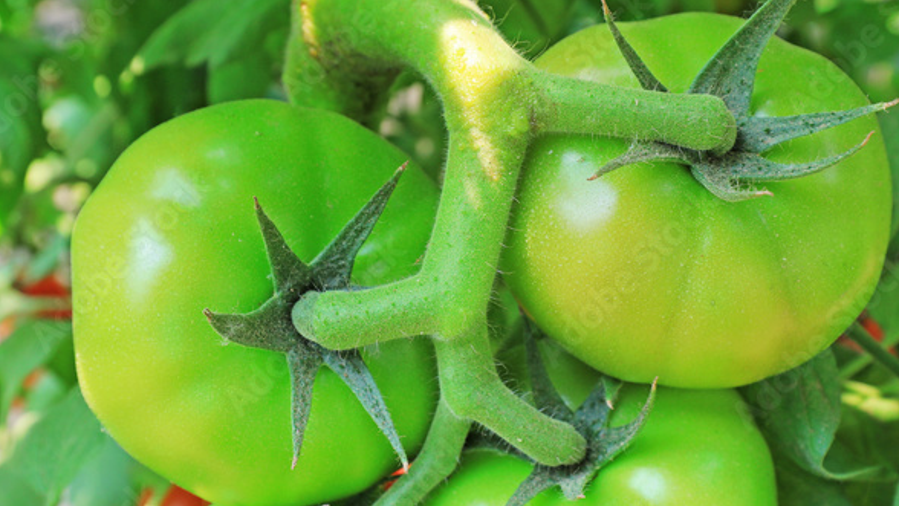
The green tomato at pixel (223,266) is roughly 0.07 m across.
